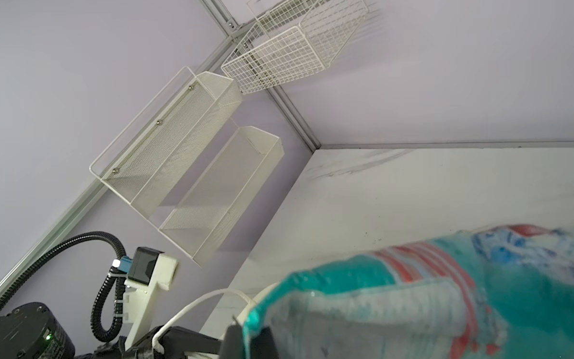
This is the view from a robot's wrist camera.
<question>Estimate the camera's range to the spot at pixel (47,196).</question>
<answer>596 millimeters.</answer>
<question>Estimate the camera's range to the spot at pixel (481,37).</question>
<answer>537 millimeters.</answer>
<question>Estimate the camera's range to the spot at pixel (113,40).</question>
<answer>650 millimeters.</answer>
